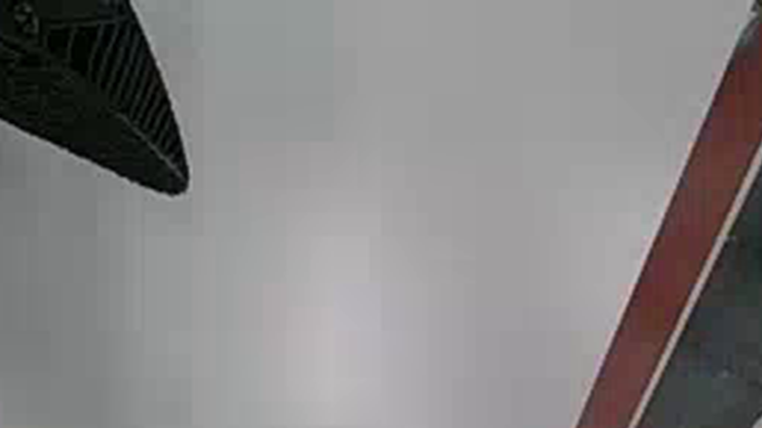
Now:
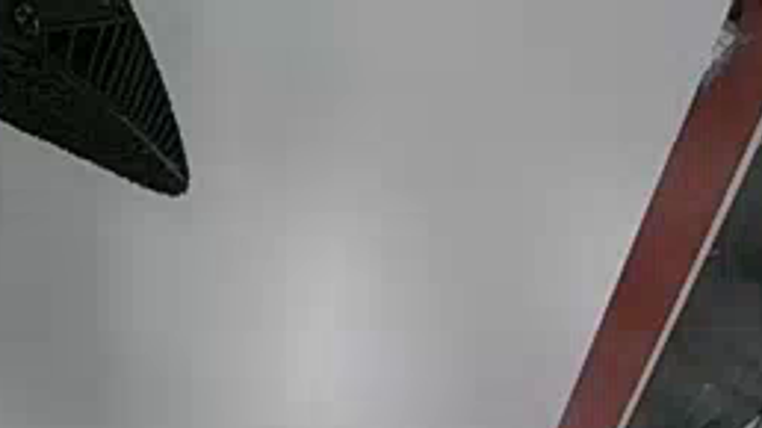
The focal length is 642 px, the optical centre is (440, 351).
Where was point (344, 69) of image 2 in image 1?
out of view
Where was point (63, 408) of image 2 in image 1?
[72, 357]
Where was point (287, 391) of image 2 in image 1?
[310, 349]
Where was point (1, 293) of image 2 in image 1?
[2, 222]
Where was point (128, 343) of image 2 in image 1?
[141, 287]
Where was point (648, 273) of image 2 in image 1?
[665, 258]
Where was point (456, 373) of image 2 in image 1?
[484, 338]
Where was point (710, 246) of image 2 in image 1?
[728, 231]
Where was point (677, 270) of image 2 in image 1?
[695, 255]
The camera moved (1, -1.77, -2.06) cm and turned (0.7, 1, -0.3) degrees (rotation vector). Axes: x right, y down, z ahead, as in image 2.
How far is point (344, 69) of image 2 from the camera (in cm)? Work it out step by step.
Match in image 1: out of view, so can't triangulate
Estimated depth ~ 24.8 cm
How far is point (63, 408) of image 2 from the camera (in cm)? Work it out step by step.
Match in image 1: (72, 357)
Lens distortion: small
With the camera's turn undone = (72, 357) rotated by (-0.7, -1, 0.3) degrees = (57, 363)
Shift in y = 363 - 408 = -45 px
Pixels from centre = 363 - 351 = 12 px
Depth = (focal length * move down - pixels from centre * move ahead) / shift = (642 * (-1.77) - 12 * (-2.06)) / (-45) = (-1136.34 - (-24.72)) / (-45) = -1111.62 / (-45) = 24.7 cm
